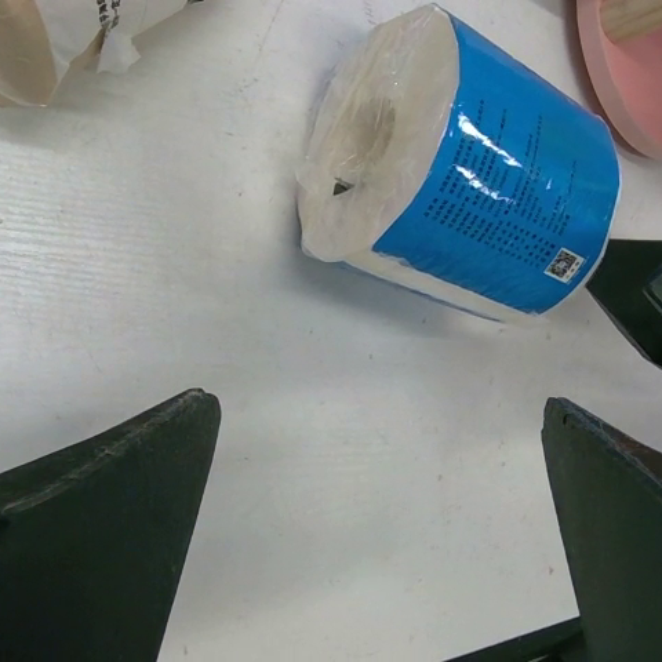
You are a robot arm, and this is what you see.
<question>Would turning the camera right swing it away from or toward the roll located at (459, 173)?</question>
<answer>Toward.</answer>
<question>Would the roll mostly fit inside a crop of the image's left half?</question>
<answer>No.</answer>
